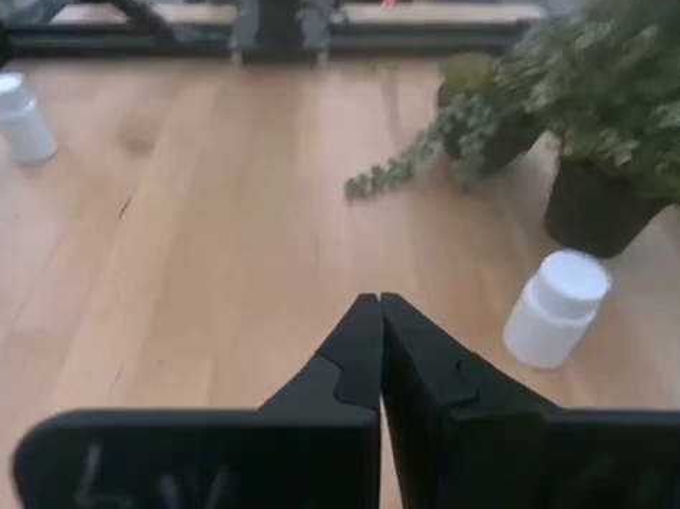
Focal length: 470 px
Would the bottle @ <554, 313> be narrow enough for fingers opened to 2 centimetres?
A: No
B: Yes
A
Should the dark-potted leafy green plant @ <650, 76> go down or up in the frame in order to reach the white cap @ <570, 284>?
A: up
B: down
B
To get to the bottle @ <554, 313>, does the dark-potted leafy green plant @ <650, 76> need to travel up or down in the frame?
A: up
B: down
B
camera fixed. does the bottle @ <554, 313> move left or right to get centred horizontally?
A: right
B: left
B
